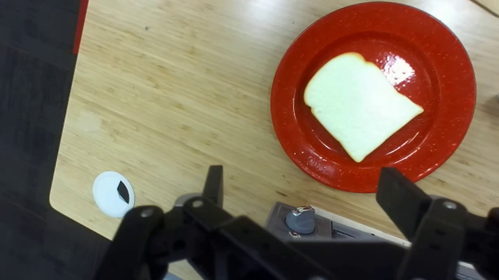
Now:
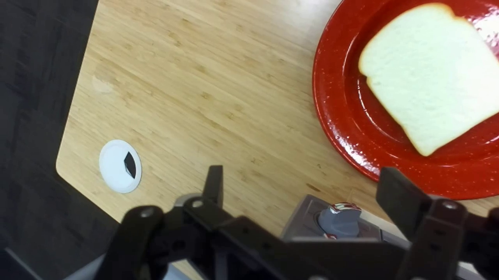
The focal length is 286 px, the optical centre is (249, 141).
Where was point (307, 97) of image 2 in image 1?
[268, 124]
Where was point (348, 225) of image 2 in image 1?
[307, 222]
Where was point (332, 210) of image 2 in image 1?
[294, 214]
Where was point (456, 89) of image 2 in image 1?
[372, 113]
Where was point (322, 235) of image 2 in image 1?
[288, 232]
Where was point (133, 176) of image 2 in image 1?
[127, 202]
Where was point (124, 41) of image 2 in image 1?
[107, 85]
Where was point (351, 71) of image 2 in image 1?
[299, 103]
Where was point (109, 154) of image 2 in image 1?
[102, 185]
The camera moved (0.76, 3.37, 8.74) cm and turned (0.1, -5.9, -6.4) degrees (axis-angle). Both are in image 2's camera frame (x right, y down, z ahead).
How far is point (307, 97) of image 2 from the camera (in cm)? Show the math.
Same point in image 1: (268, 124)
Lens distortion: small
With the camera's turn undone = (268, 124) rotated by (-0.1, 5.9, 6.4) degrees = (300, 128)
Shift in y = 128 − 97 = 31 px
Pixels from centre = 128 − 141 = -13 px
Depth = (focal length × move down − pixels from centre × move ahead) / shift = (286 × 3.37 − (-13) × 8.74) / 31 = (963.82 − (-113.62)) / 31 = 1077.44 / 31 = 34.8 cm
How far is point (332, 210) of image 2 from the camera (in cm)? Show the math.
Same point in image 1: (294, 214)
Lens distortion: small
With the camera's turn undone = (294, 214) rotated by (-0.1, 5.9, 6.4) degrees = (316, 222)
Shift in x = 316 − 332 = -16 px
Pixels from centre = 316 − 249 = 67 px
Depth = (focal length × move right − pixels from centre × move ahead) / shift = (286 × 0.76 − 67 × 8.74) / (-16) = (217.36 − 585.58) / (-16) = -368.22 / (-16) = 23.0 cm
